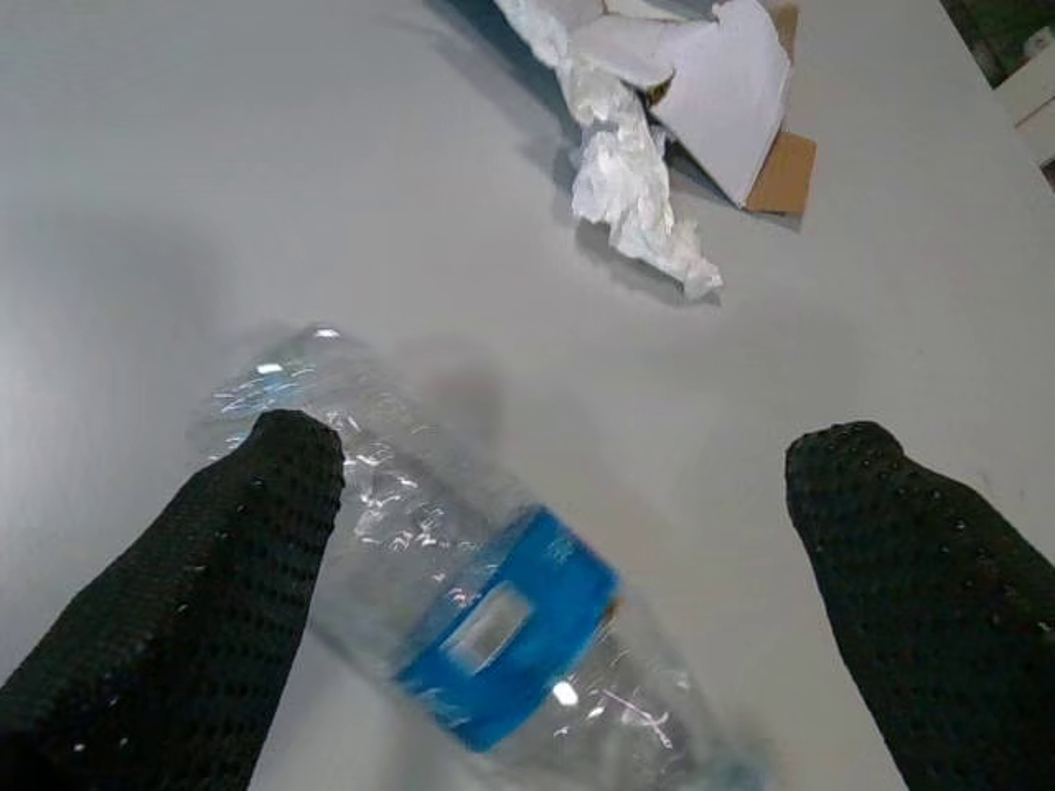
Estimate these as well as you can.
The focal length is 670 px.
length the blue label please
2in

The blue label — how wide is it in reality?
1in

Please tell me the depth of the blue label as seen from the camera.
5in

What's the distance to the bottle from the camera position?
6in

